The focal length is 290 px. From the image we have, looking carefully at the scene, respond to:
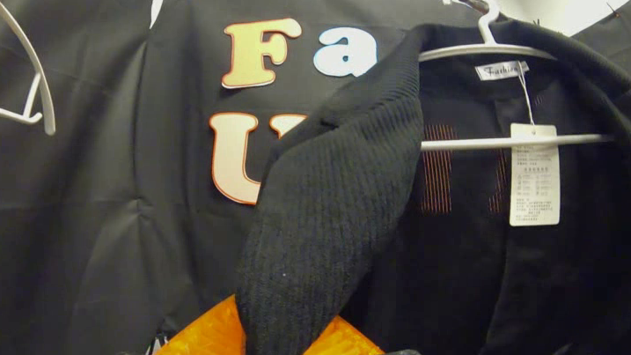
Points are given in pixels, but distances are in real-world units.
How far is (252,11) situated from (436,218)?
104.0 centimetres

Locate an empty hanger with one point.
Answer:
[18,29]

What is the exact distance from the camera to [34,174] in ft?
1.276

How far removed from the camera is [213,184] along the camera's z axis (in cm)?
81.5

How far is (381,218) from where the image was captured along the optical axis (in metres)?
0.128

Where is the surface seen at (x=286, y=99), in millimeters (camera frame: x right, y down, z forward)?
(-84, -271, 823)

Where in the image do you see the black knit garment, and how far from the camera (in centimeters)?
(322, 215), 12.2 centimeters

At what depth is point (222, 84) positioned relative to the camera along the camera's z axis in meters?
0.829

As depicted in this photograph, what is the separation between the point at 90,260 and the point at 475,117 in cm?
87.6

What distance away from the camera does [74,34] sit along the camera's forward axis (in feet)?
1.465

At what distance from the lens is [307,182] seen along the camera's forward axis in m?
0.135

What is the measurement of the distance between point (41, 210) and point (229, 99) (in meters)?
0.664

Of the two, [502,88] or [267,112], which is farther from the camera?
[267,112]

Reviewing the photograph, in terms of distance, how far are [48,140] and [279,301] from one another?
70.4 cm

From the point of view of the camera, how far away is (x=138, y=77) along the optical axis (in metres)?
0.806

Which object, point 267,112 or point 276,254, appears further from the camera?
point 267,112

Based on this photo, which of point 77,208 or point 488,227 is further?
point 77,208

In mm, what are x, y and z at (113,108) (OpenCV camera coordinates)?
(-624, -237, 688)

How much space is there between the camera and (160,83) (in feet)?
2.709
